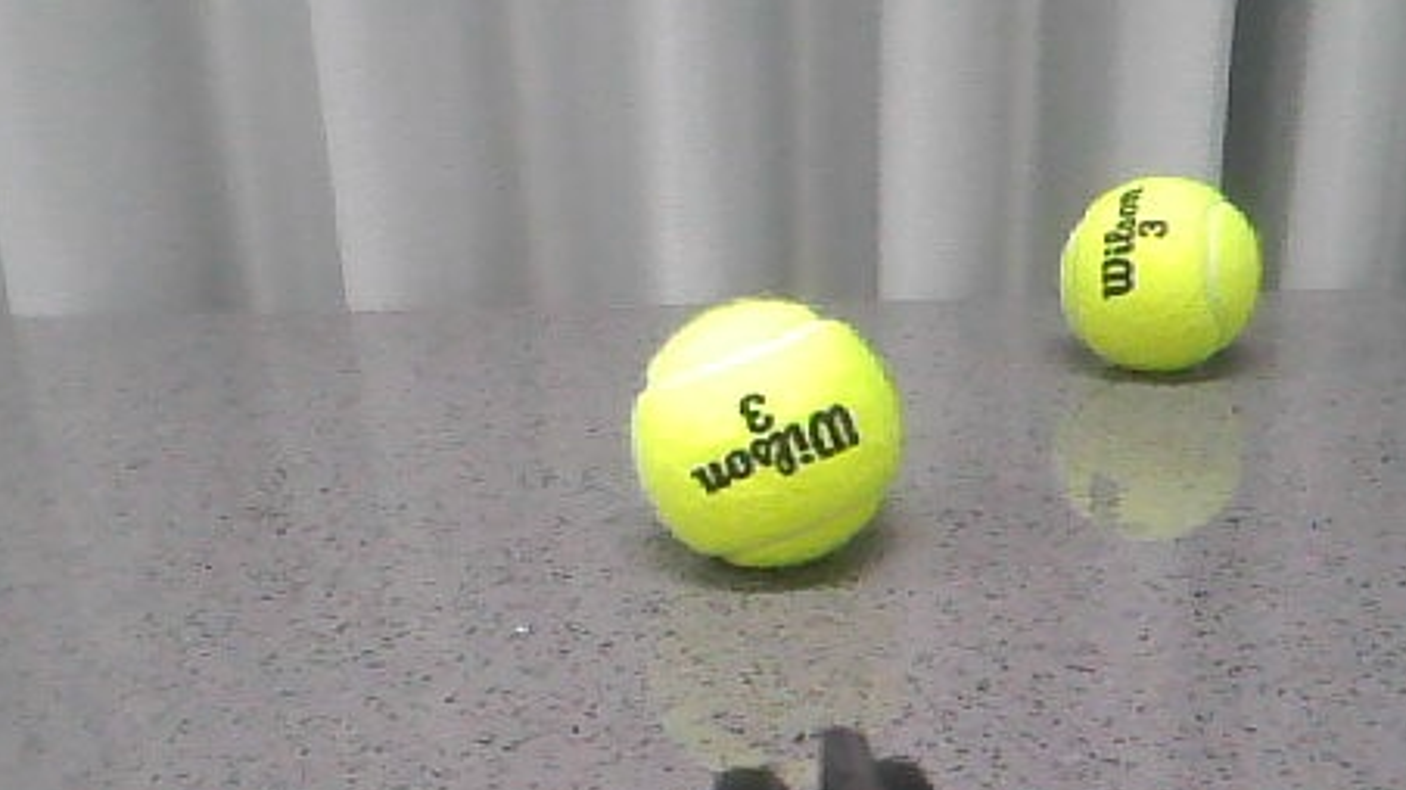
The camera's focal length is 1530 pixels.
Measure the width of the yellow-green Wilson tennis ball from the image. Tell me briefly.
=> Probably around 6.3 cm.
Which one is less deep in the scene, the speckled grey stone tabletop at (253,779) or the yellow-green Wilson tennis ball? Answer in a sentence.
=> The speckled grey stone tabletop is nearer the lens.
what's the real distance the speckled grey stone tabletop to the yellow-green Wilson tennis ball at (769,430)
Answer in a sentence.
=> I get 12.7 cm.
